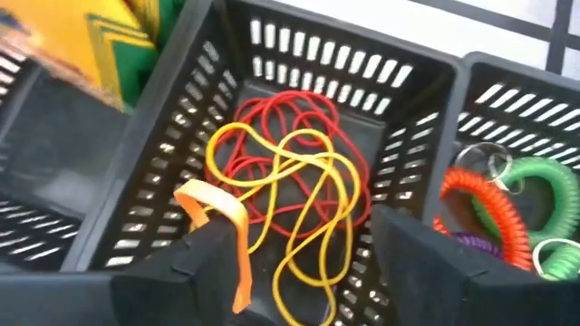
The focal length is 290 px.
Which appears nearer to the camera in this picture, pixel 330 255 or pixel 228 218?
pixel 228 218

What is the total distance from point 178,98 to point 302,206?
77 millimetres

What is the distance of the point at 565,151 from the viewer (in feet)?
0.48

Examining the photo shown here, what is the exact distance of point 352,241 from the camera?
0.15m

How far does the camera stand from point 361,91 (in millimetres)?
148

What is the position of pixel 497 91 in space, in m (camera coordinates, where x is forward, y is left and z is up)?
(0.127, -0.092, 0.032)

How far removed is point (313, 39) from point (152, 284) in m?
0.12

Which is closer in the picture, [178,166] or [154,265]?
[154,265]

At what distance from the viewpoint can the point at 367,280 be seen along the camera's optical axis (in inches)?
4.97

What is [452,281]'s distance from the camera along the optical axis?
0.06 metres

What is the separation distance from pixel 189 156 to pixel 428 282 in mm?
111

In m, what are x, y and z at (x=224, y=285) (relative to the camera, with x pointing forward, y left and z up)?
(0.079, 0.017, -0.033)

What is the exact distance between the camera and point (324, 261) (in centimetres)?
14.7

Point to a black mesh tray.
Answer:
(227,81)

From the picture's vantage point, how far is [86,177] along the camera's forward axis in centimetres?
15.8

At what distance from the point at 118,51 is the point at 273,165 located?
8.3cm

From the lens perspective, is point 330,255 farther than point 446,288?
Yes

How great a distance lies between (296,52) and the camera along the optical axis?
0.454ft
